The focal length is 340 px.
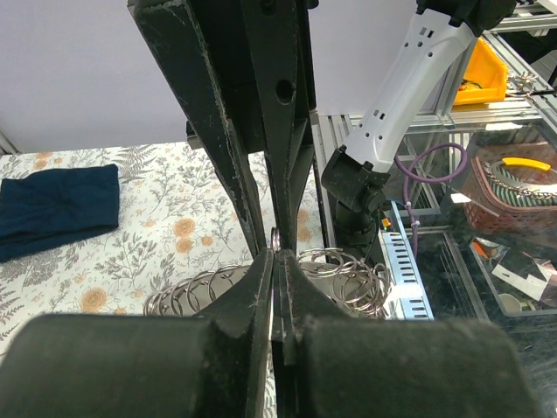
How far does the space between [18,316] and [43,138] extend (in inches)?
18.66

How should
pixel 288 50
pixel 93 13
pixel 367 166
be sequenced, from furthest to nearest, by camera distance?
pixel 93 13
pixel 367 166
pixel 288 50

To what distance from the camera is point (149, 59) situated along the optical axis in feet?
2.226

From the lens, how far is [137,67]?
2.267 feet

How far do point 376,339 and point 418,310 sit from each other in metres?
0.503

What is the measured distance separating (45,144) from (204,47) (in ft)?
2.878

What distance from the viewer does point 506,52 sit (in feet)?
3.086

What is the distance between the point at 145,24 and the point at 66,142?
83.7cm

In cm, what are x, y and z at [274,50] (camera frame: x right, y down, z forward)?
(-0.2, -6.1, 13.2)

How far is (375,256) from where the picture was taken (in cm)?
53.7

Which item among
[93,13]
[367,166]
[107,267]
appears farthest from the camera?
[93,13]

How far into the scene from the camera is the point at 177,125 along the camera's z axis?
2.617 feet

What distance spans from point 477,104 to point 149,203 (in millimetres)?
763

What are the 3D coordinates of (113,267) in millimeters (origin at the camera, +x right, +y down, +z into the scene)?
(-274, 96, 561)

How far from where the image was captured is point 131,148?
2.508 ft

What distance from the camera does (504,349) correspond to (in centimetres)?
3.2

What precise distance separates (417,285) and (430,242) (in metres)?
0.088

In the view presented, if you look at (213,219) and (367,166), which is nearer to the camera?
(367,166)

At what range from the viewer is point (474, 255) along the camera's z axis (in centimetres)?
53.3

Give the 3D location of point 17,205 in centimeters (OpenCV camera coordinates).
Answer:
(-48.2, -0.6, 62.4)

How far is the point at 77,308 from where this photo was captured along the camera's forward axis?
0.516m

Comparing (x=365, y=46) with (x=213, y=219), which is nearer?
(x=213, y=219)

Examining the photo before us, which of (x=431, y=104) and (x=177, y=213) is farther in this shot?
(x=431, y=104)
